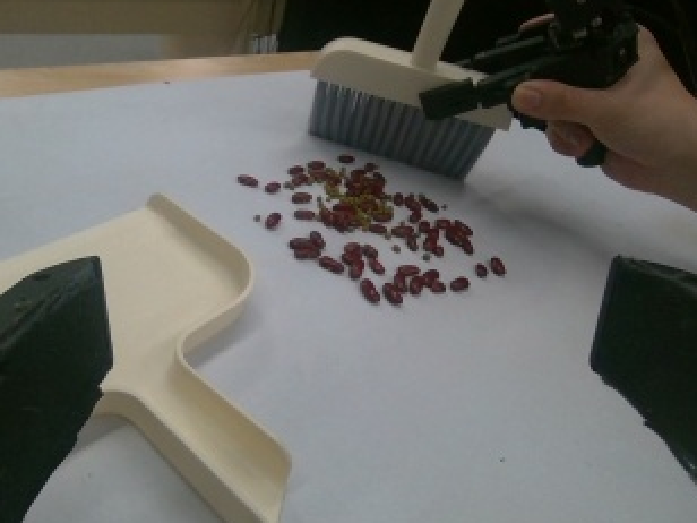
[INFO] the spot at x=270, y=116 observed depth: 45.4 centimetres
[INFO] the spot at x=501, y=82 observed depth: 35.4 centimetres
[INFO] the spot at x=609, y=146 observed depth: 37.2 centimetres
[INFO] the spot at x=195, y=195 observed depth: 32.0 centimetres
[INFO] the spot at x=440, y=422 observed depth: 23.3 centimetres
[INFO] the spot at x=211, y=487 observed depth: 16.7 centimetres
